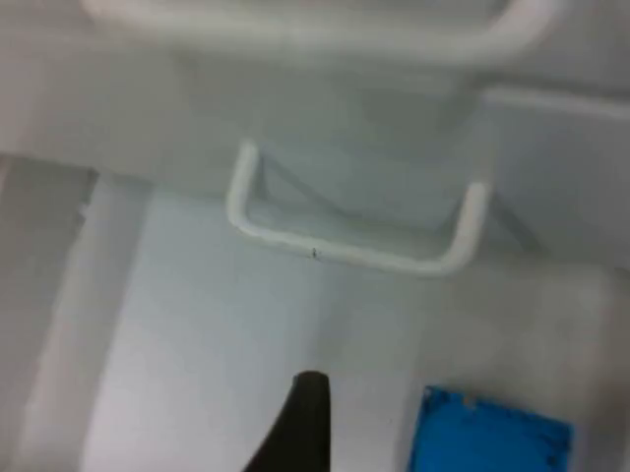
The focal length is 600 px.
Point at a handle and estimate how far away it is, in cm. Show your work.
Location: (368, 34)
Opposite edges: (141, 33), (545, 33)
Size in the image = 545 - 141 = 404 px
True size ~ 8.7 cm
Distance from the camera = focal length * true size / size in the image = 600 * 8.7 / 404 = 12.9 cm
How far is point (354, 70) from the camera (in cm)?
13.8
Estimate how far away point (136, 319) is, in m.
0.317
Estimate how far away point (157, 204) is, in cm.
33.2
